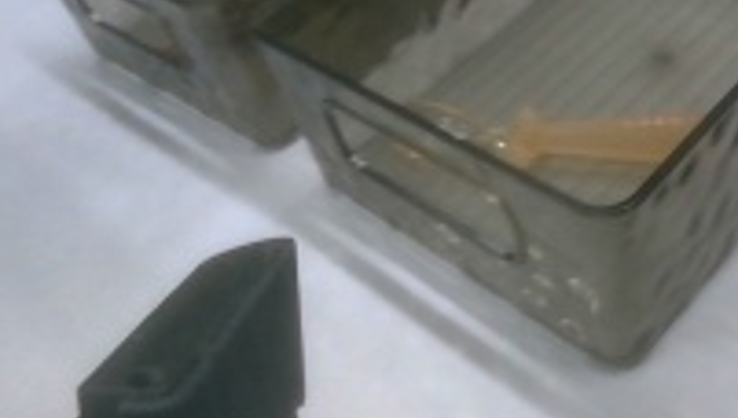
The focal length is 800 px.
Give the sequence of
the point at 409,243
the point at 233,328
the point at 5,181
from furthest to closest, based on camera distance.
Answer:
the point at 5,181
the point at 409,243
the point at 233,328

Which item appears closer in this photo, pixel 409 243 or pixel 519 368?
pixel 519 368

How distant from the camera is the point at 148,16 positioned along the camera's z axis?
0.338 m

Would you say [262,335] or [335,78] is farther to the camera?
[335,78]

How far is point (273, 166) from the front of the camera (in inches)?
13.45

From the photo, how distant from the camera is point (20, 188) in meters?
0.376

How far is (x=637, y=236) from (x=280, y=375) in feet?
0.412

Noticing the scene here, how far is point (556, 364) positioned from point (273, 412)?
173 millimetres

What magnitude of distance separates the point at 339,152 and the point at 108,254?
0.364 feet

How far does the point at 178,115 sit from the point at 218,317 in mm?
316

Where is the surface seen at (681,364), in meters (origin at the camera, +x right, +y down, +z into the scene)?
(0.095, 0.047, 0.230)

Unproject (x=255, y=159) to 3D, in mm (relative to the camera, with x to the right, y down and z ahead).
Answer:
(-46, -21, 348)

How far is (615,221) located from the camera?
0.590 ft

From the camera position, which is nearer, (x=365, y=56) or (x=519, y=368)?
(x=519, y=368)

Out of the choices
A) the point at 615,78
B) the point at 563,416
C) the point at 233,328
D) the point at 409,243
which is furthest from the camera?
the point at 615,78

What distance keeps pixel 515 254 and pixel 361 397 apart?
2.74 inches

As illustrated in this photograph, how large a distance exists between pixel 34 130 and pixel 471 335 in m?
0.251

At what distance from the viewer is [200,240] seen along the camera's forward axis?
325 mm

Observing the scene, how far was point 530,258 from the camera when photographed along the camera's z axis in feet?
0.732

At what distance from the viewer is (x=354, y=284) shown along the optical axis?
0.288 m

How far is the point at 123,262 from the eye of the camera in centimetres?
32.8

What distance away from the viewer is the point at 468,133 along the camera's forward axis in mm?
312

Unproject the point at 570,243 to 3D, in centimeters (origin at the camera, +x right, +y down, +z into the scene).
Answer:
(5.1, 0.9, 19.8)
